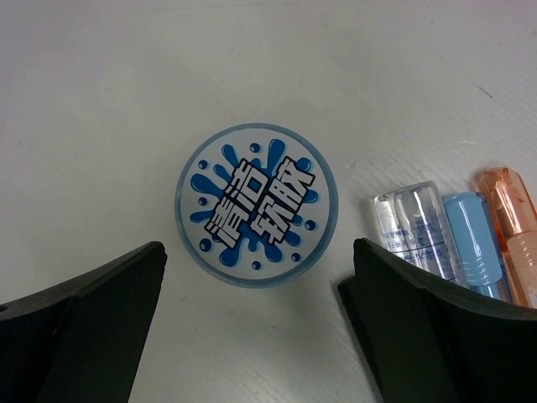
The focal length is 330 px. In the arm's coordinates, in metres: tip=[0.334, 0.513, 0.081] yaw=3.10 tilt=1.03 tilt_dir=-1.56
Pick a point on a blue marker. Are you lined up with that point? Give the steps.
Blue marker: at (468, 222)
Spot straight below the gripper: (258, 246)
Error right in the picture ~ 0.108 m
Error up in the picture ~ 0.012 m
Picture right, in the arm's axes = (cos(yaw), sin(yaw)) = (cos(3.10), sin(3.10)) = (-0.999, 0.042)
Picture up, in the arm's axes = (-sin(yaw), cos(yaw)) = (-0.042, -0.999)
Move = error right * picture right + error up * picture up = 0.108 * (-0.999, 0.042) + 0.012 * (-0.042, -0.999) = (-0.108, -0.007) m
Target = tip + move = (0.334, 0.513) + (-0.108, -0.007) = (0.226, 0.506) m
Length of the move = sqrt((-0.108)**2 + (-0.007)**2) = 0.108 m
Lined up (within 0.02 m)? 0.108 >= 0.02, so no
